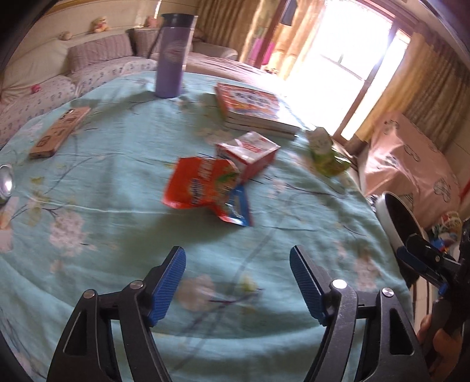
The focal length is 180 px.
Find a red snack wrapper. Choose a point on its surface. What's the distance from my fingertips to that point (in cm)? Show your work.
Where the fingertips would meet: at (237, 248), depth ≈ 13.1 cm
Red snack wrapper: at (199, 182), depth ≈ 16.9 cm
Ahead = object depth - fingertip depth = 16.9 - 13.1 = 3.8 cm
Right of the fingertips ≈ -3.6 cm
Down from the fingertips ≈ -5.3 cm
Straight-line distance = √(ahead² + right² + down²) = √(3.8² + (-3.6)² + (-5.3)²) = 7.4 cm
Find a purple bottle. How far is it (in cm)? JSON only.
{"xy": [169, 60], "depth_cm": 26.1}
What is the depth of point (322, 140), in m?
0.324
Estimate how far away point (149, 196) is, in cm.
17.4
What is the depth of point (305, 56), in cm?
234.0
